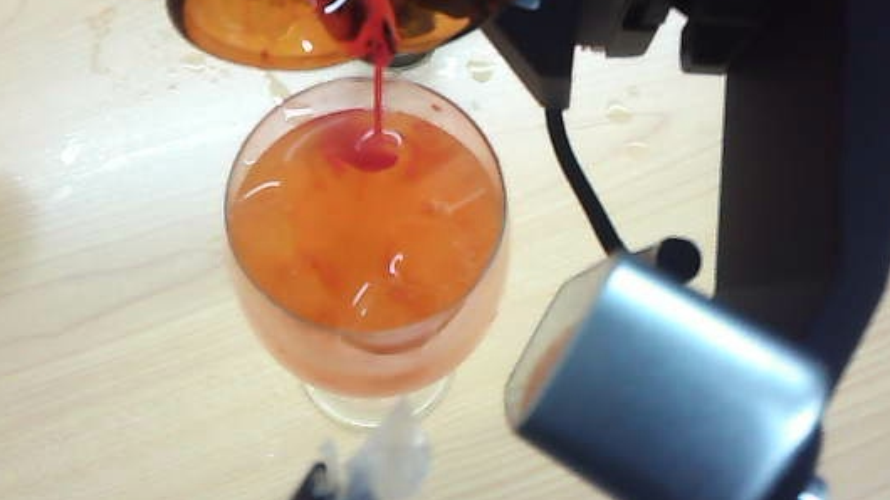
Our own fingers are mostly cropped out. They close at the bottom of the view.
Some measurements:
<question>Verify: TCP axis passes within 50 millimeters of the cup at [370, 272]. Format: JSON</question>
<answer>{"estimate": true}</answer>
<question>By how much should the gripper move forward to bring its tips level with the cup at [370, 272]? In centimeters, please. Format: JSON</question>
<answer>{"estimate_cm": 8.7}</answer>
